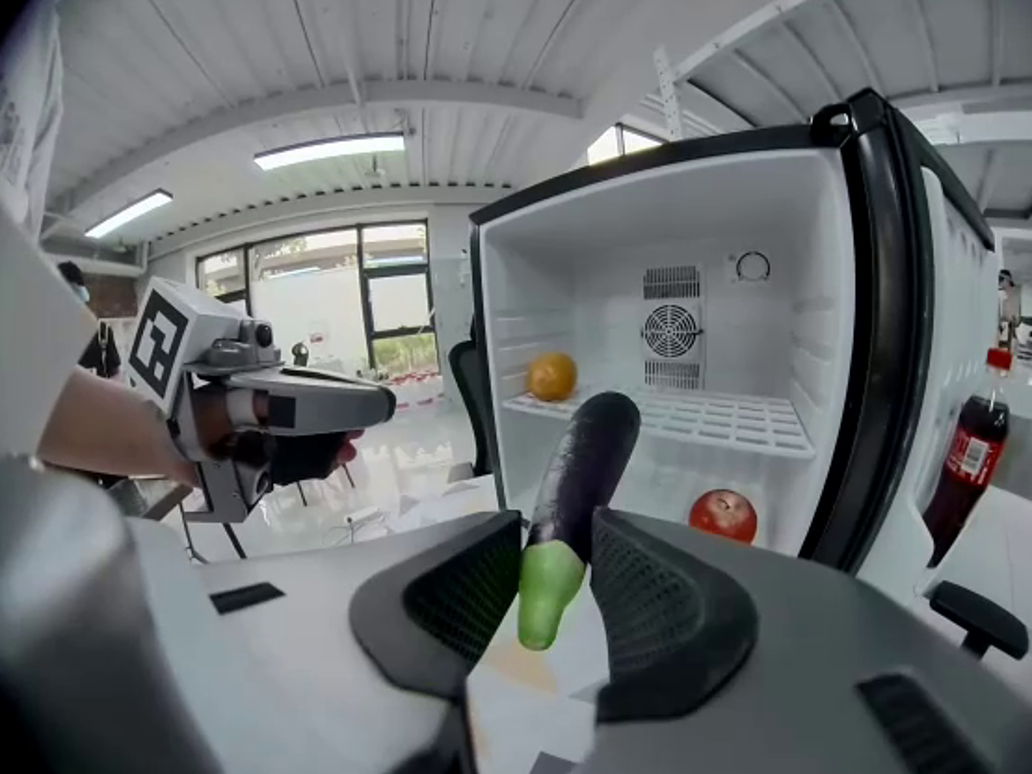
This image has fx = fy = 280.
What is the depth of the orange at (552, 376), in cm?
35.6
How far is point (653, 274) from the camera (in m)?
0.42
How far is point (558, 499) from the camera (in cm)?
11.0
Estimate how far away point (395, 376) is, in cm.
329.2
